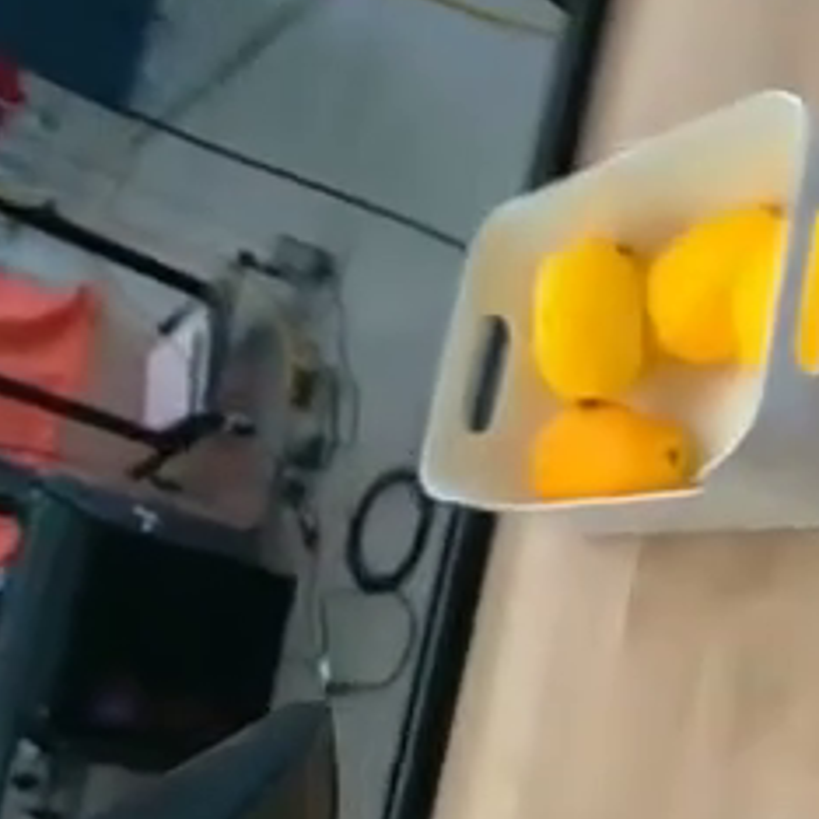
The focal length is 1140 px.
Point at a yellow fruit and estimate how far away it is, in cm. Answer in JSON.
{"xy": [586, 313], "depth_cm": 45.6}
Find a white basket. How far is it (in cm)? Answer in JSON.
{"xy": [796, 428], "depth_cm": 37.0}
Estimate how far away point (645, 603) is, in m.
0.486
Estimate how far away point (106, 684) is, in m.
2.384
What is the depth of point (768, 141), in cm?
40.6
